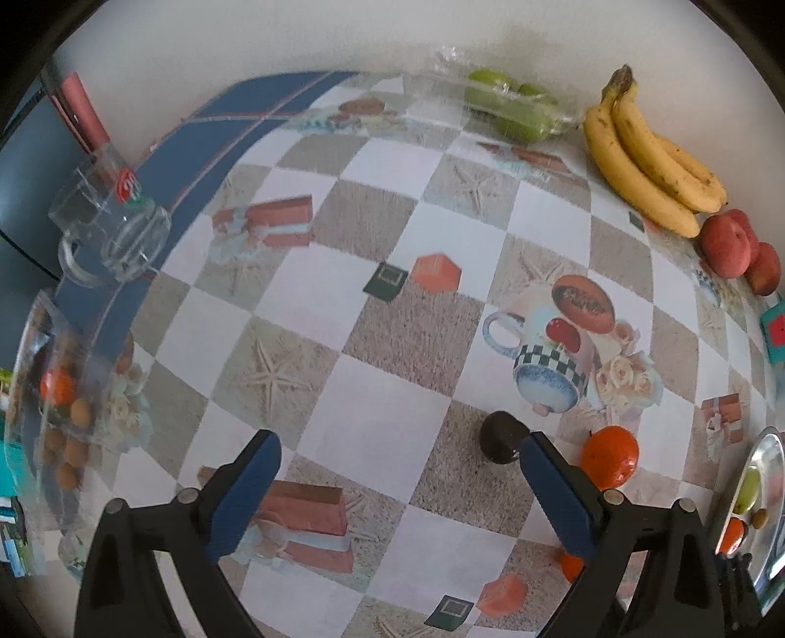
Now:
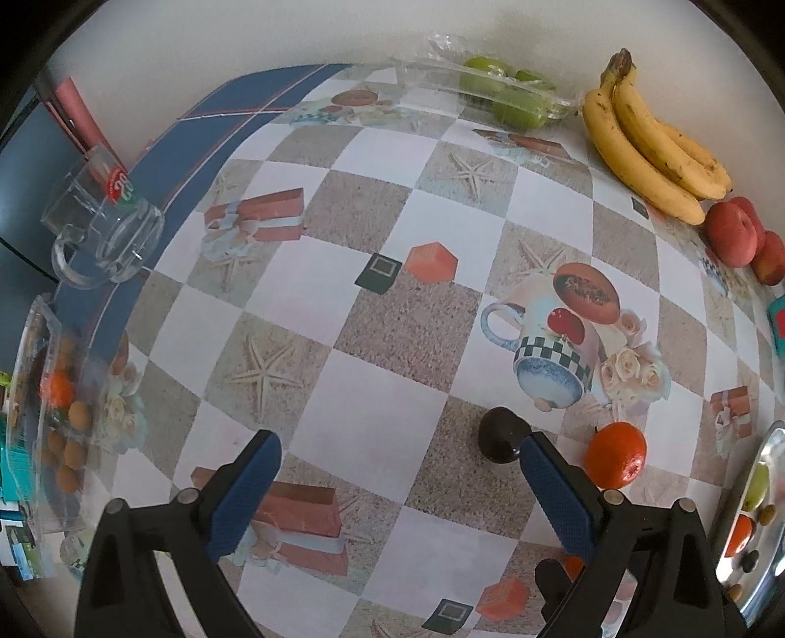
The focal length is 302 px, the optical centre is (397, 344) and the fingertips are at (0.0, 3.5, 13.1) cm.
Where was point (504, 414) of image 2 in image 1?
[504, 418]
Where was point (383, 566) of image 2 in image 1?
[388, 563]
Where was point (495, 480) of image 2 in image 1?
[495, 480]
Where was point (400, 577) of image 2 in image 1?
[404, 574]
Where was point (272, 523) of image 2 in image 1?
[278, 522]
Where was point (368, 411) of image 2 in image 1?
[374, 414]
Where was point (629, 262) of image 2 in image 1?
[624, 275]
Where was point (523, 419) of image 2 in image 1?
[522, 423]
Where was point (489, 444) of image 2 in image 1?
[490, 446]
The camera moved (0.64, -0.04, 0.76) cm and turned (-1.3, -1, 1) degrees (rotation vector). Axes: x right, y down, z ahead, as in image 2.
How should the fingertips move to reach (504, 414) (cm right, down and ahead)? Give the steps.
Match in image 1: (504, 418)
Lens distortion: small
With the camera's turn undone = (504, 418) rotated by (1.3, 1, -1) degrees = (511, 409)
Shift in x = 511 - 504 = 7 px, too small to triangulate
Depth by eye ~ 13.4 cm
Right of the camera ~ 5.0 cm
Down from the camera ~ 3.3 cm
From the fingertips = (right, down, depth) - fingertips = (5.0, 3.3, 13.4) - (0.0, 3.5, 13.1) = (5.0, -0.2, 0.3) cm
Between the fingers? no
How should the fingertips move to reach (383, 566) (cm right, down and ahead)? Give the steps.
Match in image 1: (388, 563)
Lens distortion: too large to triangulate
Depth by eye ~ 12.8 cm
Right of the camera ~ -0.7 cm
Down from the camera ~ 11.7 cm
From the fingertips = (right, down, depth) - fingertips = (-0.7, 11.7, 12.8) - (0.0, 3.5, 13.1) = (-0.7, 8.2, -0.3) cm
Between the fingers? no
